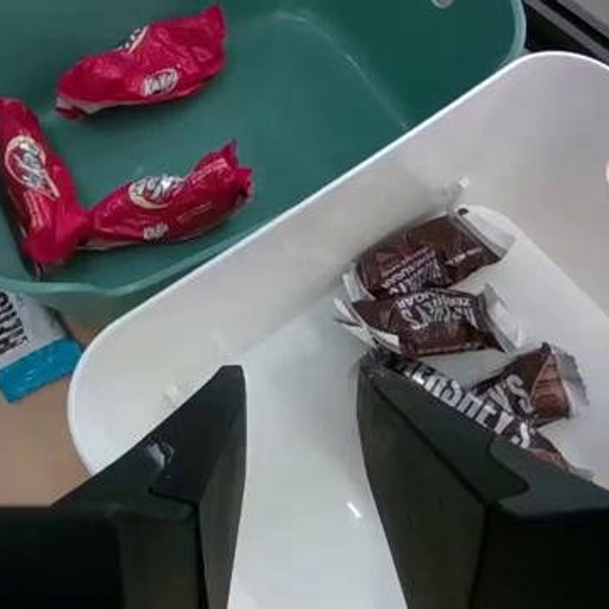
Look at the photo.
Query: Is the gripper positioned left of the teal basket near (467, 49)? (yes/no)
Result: Yes
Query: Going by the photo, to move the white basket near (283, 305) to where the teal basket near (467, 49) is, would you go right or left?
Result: right
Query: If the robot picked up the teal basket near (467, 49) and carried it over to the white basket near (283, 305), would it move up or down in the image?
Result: down
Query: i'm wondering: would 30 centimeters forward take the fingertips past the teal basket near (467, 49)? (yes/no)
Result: Yes
